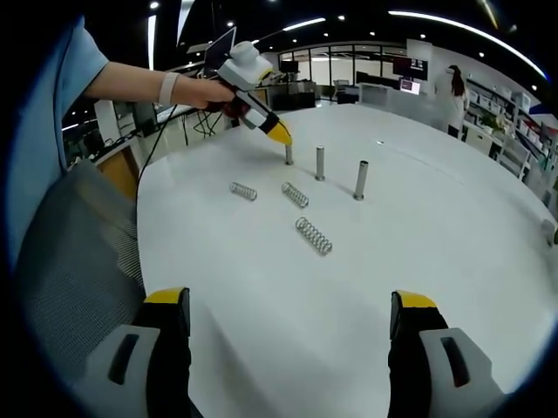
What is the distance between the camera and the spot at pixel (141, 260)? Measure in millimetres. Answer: 198 mm.
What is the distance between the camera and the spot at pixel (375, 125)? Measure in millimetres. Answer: 577 mm.
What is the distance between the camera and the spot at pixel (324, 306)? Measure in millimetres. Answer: 150 mm.
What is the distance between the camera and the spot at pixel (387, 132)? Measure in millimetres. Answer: 515 mm.
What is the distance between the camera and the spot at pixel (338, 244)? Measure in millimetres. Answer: 202 mm.
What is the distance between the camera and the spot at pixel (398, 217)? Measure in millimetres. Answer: 225 mm.
